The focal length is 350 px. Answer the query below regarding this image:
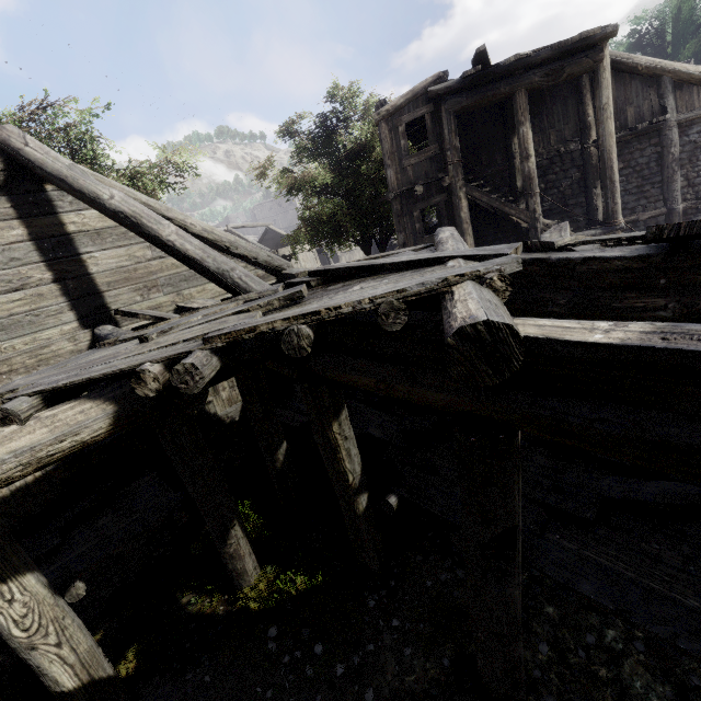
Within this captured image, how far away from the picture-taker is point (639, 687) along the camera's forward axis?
4949 mm

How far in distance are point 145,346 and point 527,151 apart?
42.3 feet

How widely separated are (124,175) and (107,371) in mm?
10842

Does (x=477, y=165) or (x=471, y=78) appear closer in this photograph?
(x=471, y=78)

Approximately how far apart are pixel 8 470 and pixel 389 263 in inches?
143

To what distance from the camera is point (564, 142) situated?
42.3ft

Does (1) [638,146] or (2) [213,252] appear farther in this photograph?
(1) [638,146]

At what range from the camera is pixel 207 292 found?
7777 mm

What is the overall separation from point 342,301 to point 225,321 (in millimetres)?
1204

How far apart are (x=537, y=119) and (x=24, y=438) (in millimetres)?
16528

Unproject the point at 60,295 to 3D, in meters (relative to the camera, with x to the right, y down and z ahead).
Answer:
(-5.09, -0.97, 6.15)

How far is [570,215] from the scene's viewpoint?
13617 millimetres

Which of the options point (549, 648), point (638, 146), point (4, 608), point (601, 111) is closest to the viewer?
point (4, 608)

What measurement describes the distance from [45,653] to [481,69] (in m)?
16.0

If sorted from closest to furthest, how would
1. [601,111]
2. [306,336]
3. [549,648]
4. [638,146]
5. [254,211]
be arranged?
[306,336], [549,648], [601,111], [638,146], [254,211]

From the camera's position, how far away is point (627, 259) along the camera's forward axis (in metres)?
3.76

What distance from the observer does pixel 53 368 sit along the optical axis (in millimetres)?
4238

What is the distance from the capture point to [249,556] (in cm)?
651

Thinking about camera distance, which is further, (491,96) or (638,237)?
(491,96)

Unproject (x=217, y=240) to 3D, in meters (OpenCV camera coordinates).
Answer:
(-2.91, -2.41, 7.66)

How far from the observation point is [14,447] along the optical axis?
252cm

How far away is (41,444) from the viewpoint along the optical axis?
2.60 meters

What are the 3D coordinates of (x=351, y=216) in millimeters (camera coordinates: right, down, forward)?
(29, -7100, 18547)
